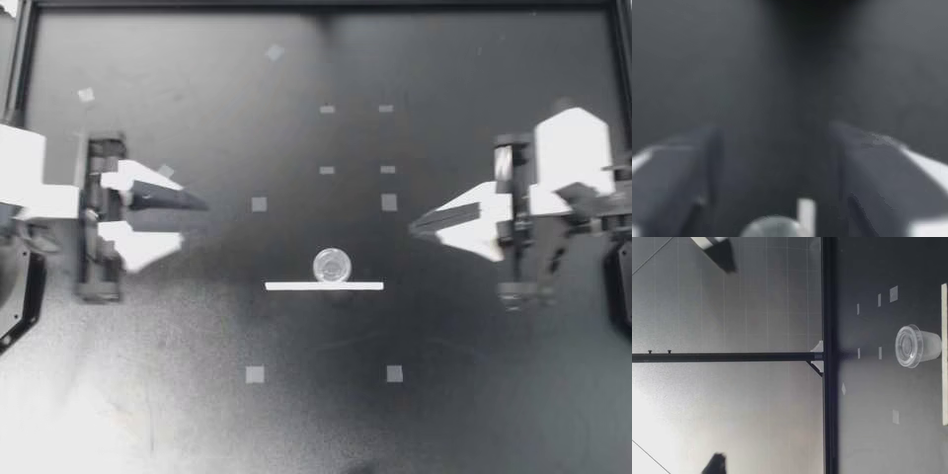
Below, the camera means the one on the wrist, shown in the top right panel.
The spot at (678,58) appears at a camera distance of 552 mm.
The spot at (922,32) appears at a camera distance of 581 mm.
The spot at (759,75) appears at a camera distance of 535 mm.
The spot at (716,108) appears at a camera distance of 507 mm.
